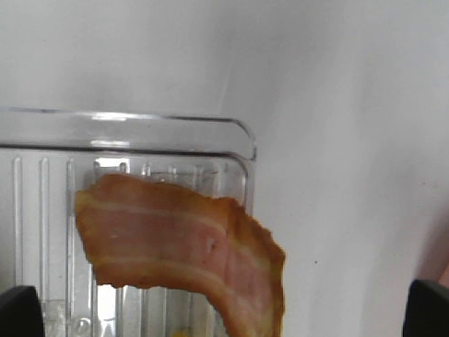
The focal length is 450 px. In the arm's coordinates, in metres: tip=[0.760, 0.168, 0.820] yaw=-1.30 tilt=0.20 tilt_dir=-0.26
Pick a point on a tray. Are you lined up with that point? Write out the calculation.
Tray: pixel (11, 165)
Where the gripper would land: (204, 240)
Offset right in the picture ≈ -0.081 m
Offset up in the picture ≈ 0.028 m
Picture right, in the arm's axes = (cos(yaw), sin(yaw)) = (cos(-1.30), sin(-1.30)) = (0.267, -0.964)
Picture up, in the arm's axes = (-sin(yaw), cos(yaw)) = (0.964, 0.267)
Move = offset right × picture right + offset up × picture up = -0.081 × (0.267, -0.964) + 0.028 × (0.964, 0.267) = (0.005, 0.086) m
New position = tip + move = (0.760, 0.168) + (0.005, 0.086) = (0.765, 0.254) m
Length of the move = √(0.005² + 0.086²) = 0.086 m
Lined up (within 0.02 m)? 0.086 ≥ 0.02, so no
